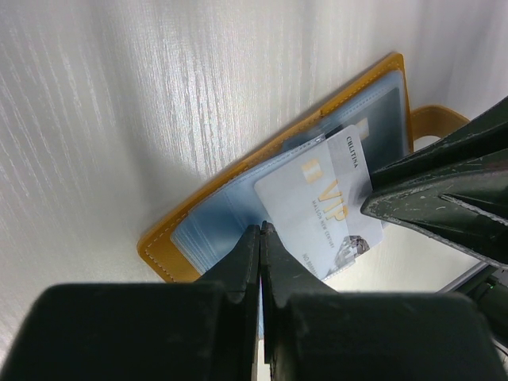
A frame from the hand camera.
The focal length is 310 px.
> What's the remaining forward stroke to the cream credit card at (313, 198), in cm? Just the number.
1.3
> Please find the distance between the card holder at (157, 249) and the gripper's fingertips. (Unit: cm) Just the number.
4.8
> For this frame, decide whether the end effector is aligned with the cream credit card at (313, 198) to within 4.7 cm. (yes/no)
yes
